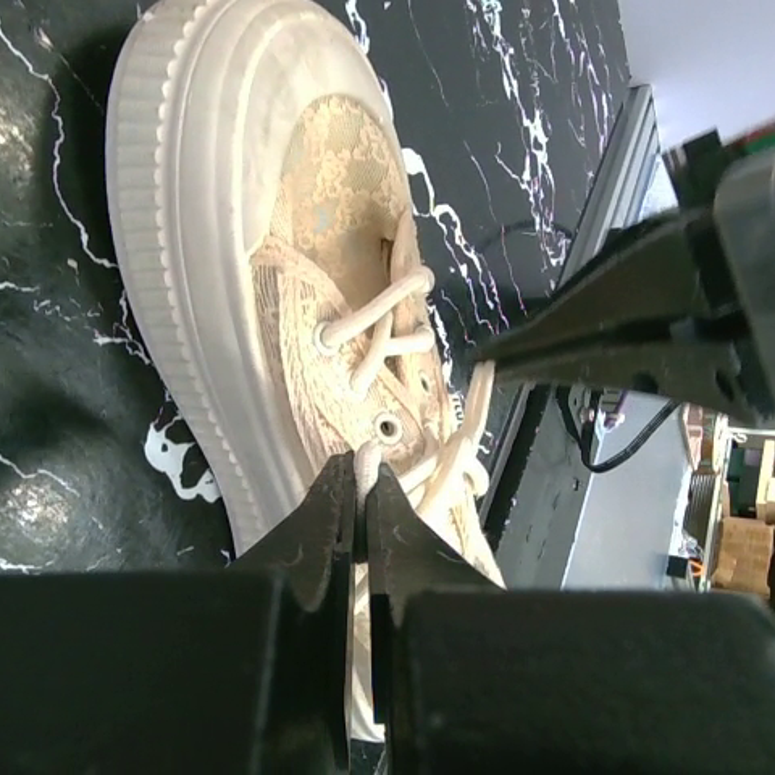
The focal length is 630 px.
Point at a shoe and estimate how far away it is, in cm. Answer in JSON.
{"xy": [276, 278], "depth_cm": 15.3}
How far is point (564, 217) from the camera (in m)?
0.464
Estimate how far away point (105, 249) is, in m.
0.170
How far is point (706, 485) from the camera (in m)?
3.614
